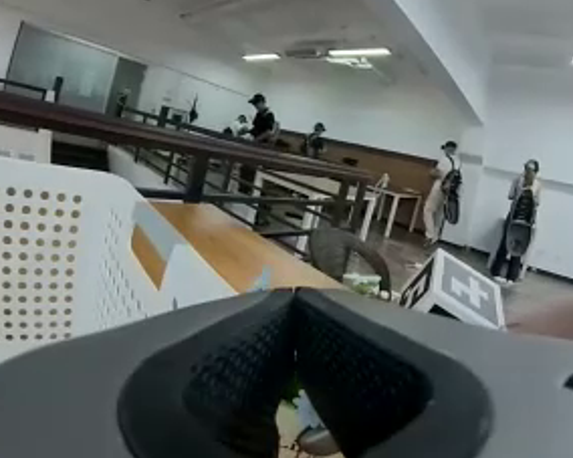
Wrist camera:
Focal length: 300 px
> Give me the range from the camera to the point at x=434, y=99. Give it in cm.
472.5 centimetres.
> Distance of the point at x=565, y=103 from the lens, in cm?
352.5 centimetres.
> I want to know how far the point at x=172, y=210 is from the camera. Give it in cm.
92.2 centimetres.
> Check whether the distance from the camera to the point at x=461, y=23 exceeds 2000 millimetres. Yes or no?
Yes.
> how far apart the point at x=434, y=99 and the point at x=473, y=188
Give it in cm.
170.5 centimetres.
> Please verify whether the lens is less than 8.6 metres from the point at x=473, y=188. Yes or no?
Yes.
